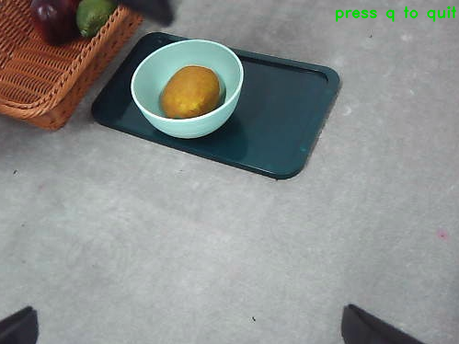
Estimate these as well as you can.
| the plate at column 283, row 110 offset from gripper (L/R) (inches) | right: 4.2 |
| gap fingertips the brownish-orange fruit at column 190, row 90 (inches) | 14.2 |
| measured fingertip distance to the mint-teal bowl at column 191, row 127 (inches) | 12.7 |
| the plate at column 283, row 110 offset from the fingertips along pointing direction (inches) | 14.9 |
